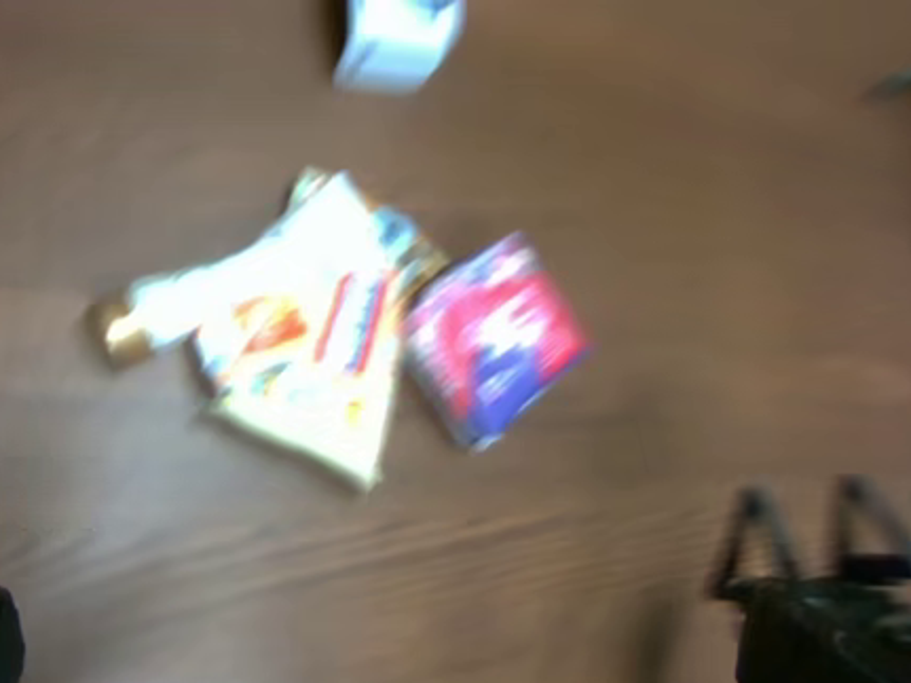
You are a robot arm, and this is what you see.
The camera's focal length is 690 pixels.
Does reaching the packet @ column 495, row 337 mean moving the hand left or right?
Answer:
I'd say right.
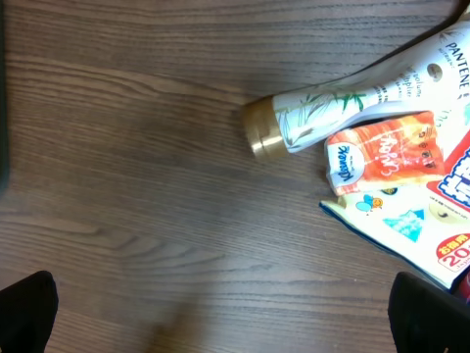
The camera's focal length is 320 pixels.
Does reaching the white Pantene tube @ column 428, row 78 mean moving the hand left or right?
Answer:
I'd say right.
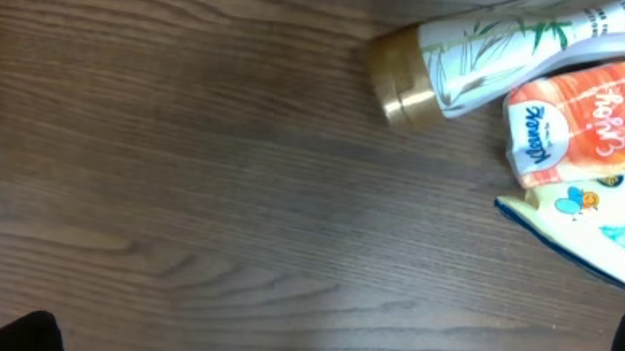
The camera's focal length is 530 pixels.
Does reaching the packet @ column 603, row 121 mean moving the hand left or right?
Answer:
I'd say right.
